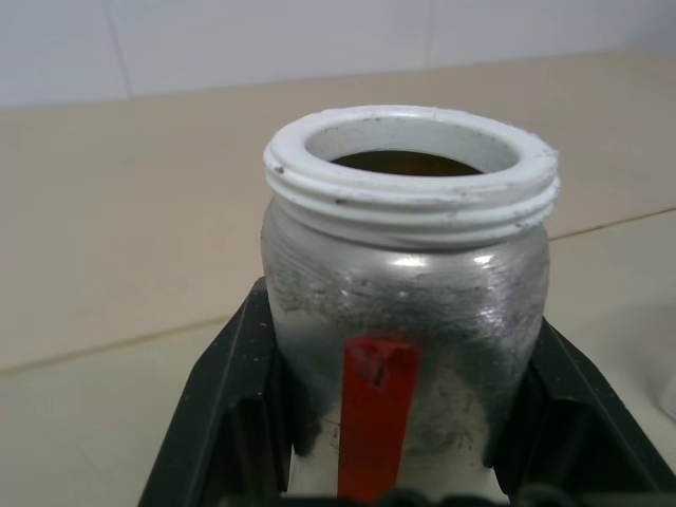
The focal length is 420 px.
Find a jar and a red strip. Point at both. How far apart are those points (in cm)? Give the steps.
Jar: pixel (435, 261), depth ≈ 5.2 cm
Red strip: pixel (370, 464), depth ≈ 6.3 cm
Offset across the image ≈ 3.2 cm
Depth offset = 6.3 - 5.2 = 1.1 cm
Straight-line distance = √(offset across the image² + depth offset²) = √(3.2² + 1.1²) = 3.4 cm
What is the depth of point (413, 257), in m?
0.053
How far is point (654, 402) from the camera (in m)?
0.175
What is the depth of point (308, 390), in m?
0.062
